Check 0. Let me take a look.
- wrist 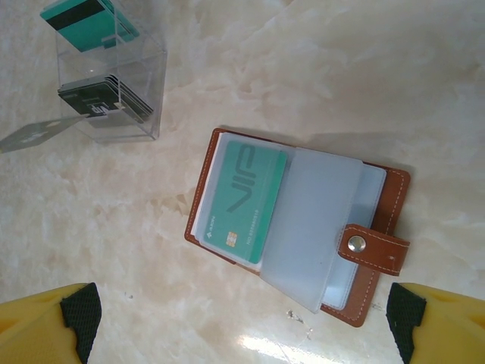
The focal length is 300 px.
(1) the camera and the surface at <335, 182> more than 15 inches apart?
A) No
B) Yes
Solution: A
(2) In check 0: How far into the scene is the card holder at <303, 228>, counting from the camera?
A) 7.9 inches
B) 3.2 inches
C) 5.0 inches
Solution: A
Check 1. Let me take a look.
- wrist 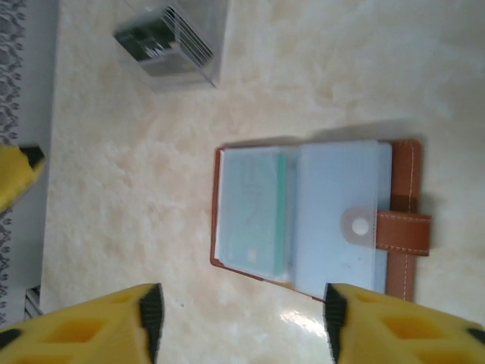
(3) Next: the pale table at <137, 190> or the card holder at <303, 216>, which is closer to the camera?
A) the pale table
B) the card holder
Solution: B
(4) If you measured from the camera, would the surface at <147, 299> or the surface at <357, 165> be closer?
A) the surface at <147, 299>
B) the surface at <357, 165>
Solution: A
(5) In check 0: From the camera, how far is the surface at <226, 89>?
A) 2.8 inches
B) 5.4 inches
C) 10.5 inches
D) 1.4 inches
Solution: C
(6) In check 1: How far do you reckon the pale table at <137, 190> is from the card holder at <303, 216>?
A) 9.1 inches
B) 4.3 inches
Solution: A
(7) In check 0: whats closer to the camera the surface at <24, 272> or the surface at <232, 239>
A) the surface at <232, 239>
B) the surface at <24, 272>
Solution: A
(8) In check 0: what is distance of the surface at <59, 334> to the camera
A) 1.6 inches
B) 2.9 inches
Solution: B
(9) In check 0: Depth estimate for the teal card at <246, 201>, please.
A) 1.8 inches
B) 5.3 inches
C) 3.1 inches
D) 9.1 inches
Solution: D
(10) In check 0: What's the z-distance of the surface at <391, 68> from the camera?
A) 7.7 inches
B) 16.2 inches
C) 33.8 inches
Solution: A
